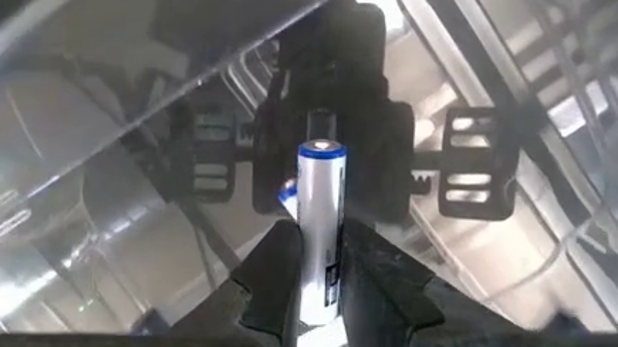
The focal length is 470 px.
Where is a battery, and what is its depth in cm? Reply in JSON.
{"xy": [323, 152], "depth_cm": 9.8}
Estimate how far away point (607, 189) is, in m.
0.126
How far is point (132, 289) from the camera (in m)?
0.149
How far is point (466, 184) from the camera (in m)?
0.130
